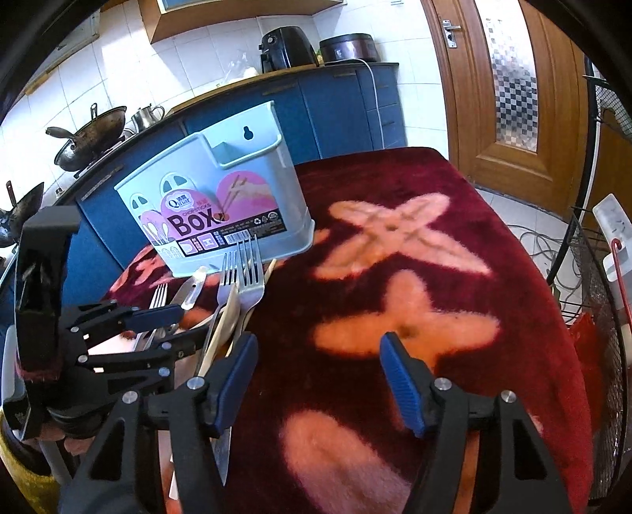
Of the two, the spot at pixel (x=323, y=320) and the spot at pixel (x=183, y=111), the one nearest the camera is the spot at pixel (x=323, y=320).
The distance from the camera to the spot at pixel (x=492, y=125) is 85.8 cm.
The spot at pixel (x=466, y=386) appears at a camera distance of 9.8 cm.
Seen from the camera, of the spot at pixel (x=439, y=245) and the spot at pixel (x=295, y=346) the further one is the spot at pixel (x=439, y=245).
